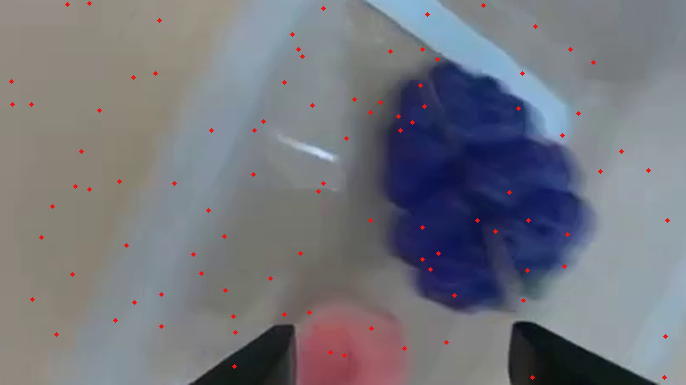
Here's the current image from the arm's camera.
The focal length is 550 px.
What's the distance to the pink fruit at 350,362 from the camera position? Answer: 15.7 cm
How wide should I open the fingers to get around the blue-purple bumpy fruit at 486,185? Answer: 5.8 cm
